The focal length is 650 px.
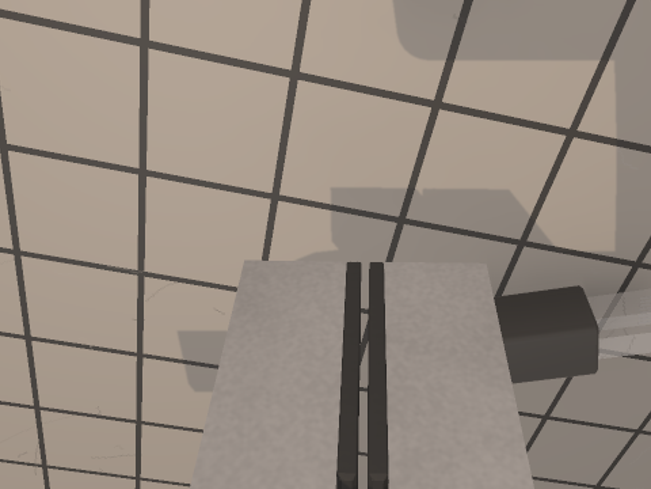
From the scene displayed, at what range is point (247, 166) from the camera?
0.399 feet

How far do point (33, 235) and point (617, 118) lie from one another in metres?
0.114

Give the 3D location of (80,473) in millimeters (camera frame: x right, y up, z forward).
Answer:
(-67, -63, 183)

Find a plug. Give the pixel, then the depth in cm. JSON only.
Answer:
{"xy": [579, 330], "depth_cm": 12.3}

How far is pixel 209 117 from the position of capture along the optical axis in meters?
0.116

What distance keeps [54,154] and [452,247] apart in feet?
0.254

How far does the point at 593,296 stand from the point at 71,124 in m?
0.106

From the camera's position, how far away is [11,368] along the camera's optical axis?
15.9 cm

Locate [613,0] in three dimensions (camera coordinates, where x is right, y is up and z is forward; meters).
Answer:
(0.045, 0.038, 0.099)

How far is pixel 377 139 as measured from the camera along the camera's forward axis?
11.6 cm

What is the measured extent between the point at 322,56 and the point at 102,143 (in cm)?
4.4

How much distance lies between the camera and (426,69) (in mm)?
108

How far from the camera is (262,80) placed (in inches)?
4.38

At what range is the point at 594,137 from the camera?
113mm

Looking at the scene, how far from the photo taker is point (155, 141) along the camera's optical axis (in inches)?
4.71
